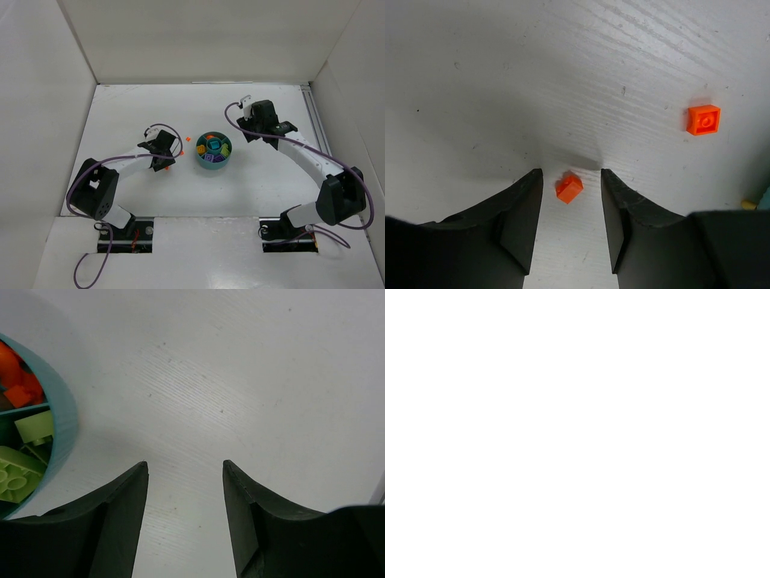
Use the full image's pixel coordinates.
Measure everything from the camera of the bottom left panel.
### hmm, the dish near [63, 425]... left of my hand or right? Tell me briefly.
Horizontally, the dish near [63, 425] is offset from the gripper to the left.

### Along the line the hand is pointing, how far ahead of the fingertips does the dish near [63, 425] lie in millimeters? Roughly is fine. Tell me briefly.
The approach depth from the fingertips to the dish near [63, 425] is about 40 millimeters.

